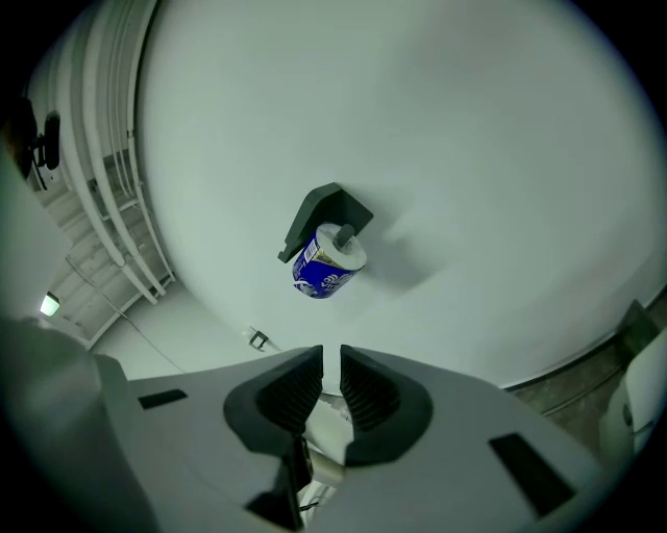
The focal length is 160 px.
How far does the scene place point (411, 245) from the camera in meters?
0.28

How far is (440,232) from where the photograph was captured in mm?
242

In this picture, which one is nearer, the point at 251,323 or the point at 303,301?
the point at 303,301

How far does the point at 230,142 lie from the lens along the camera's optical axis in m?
0.29

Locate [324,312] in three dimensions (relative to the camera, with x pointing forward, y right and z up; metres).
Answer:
(0.531, -0.031, -0.156)

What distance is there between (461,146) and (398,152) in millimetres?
95

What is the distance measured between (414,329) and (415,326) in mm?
16

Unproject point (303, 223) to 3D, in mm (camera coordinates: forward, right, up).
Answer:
(239, -47, 70)

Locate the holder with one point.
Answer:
(318, 212)

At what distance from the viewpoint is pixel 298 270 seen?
0.865ft

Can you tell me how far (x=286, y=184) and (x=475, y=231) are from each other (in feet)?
1.24

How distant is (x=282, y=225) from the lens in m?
0.38

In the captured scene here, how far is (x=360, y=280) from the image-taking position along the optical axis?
0.38m

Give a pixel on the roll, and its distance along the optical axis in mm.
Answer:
[326,268], 227 mm

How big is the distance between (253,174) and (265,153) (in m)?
0.06

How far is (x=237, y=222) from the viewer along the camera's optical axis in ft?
1.47

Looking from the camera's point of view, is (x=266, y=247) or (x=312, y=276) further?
(x=266, y=247)

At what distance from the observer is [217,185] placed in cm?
39.1

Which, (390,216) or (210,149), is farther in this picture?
(210,149)
